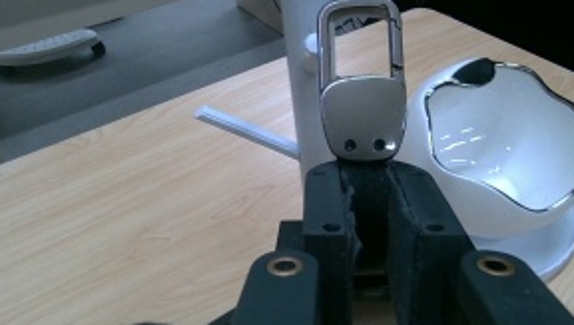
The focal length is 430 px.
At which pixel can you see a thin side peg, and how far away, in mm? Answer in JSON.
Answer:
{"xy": [246, 132], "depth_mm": 203}

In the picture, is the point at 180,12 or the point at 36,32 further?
the point at 180,12

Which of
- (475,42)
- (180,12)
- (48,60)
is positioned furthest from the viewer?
(180,12)

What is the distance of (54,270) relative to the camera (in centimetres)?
34.2

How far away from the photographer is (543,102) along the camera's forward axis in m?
0.32

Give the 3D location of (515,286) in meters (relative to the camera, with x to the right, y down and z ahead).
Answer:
(0.035, 0.019, 0.064)

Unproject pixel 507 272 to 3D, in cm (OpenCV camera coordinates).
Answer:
(3.6, 1.8, 6.8)

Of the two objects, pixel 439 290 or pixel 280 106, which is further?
pixel 280 106

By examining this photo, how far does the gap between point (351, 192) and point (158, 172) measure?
13.34 inches

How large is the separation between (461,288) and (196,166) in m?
0.36

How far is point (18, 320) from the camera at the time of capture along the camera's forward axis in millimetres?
312

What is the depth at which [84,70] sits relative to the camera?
174.8cm

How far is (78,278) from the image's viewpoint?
1.094ft

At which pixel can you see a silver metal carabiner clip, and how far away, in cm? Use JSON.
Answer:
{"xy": [357, 84], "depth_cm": 10.2}

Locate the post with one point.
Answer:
[301, 32]

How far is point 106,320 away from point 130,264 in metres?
0.05

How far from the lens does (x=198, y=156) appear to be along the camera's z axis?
427mm

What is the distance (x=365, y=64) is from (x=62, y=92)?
1436 millimetres

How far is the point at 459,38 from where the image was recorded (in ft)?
1.86

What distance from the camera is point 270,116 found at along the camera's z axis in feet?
1.53
